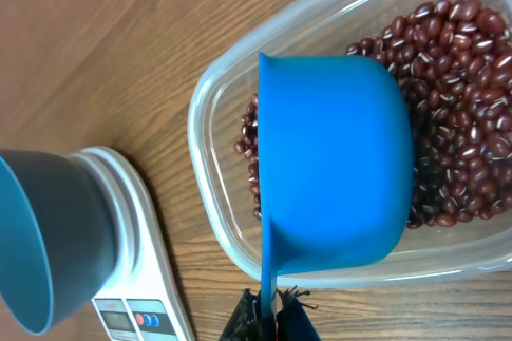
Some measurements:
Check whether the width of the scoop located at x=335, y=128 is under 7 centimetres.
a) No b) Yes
b
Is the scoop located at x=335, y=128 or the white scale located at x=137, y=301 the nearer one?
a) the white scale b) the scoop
b
